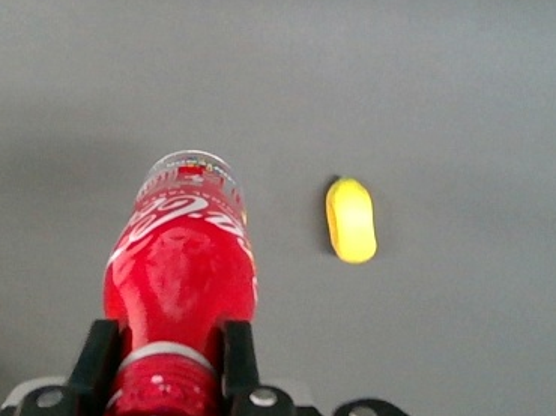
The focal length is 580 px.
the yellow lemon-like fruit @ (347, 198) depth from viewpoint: 55.5 cm
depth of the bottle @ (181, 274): 16.5 cm
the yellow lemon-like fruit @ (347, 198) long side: 8.2 cm
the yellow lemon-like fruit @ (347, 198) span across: 4.1 cm
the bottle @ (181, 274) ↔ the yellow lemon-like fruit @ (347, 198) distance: 41.7 cm
